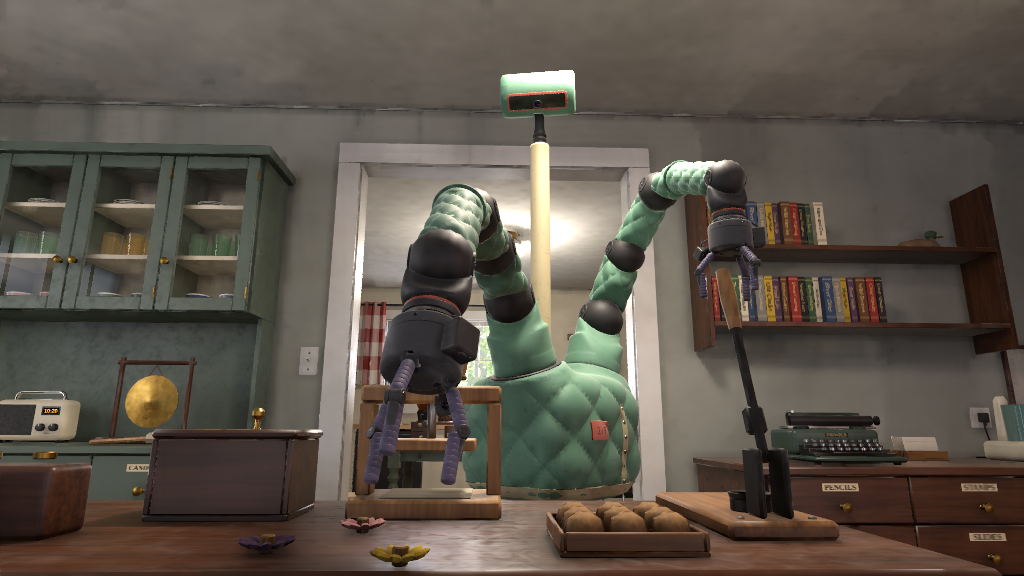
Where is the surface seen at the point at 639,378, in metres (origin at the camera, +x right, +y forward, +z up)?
(0.528, 2.462, -0.375)

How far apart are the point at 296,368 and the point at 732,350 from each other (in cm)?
182.5

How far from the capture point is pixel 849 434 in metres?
2.025

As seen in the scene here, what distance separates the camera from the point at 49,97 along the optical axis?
2.648 meters

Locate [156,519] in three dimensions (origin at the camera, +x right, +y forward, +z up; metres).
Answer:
(-0.444, 0.742, -0.289)

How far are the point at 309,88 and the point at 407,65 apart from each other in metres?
0.484

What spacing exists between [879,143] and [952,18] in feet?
2.391

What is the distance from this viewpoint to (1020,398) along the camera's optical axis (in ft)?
8.231

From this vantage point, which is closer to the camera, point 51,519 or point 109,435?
point 51,519

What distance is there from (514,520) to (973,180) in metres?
3.010

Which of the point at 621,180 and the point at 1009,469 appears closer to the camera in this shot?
the point at 1009,469

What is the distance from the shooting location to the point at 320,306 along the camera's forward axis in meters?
2.506

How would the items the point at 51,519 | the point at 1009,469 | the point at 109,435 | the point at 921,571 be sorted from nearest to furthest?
the point at 921,571 → the point at 51,519 → the point at 1009,469 → the point at 109,435

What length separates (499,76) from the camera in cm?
247.6

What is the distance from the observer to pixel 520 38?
7.327 feet

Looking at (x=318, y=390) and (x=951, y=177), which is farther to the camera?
(x=951, y=177)

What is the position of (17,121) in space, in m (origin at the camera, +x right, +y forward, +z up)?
(-2.205, 2.651, 0.743)

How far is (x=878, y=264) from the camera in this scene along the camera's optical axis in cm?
263.3

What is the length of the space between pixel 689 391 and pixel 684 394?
0.025 meters

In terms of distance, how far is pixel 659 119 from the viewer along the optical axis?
9.054 feet

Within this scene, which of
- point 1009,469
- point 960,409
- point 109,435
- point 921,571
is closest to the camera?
point 921,571

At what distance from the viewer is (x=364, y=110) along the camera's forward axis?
2.720 meters

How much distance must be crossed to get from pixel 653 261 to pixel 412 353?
7.019 feet
